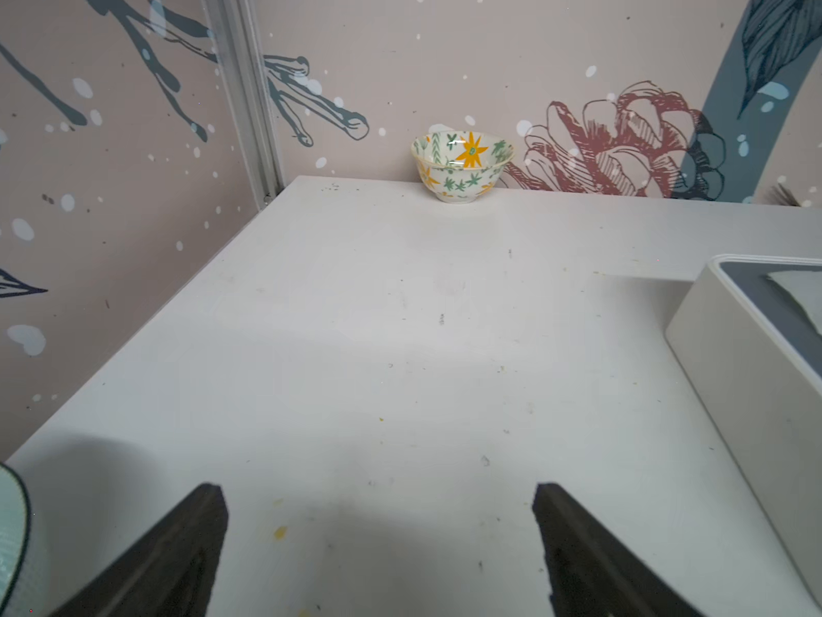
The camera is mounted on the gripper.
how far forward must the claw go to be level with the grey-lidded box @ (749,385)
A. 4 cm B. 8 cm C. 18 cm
B.
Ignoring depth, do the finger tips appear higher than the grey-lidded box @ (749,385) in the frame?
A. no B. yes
A.
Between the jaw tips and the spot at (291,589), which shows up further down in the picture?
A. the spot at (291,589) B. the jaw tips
A.
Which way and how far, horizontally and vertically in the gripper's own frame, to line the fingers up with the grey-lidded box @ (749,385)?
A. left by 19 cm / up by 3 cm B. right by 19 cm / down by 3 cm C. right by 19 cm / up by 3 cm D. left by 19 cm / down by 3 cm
B.
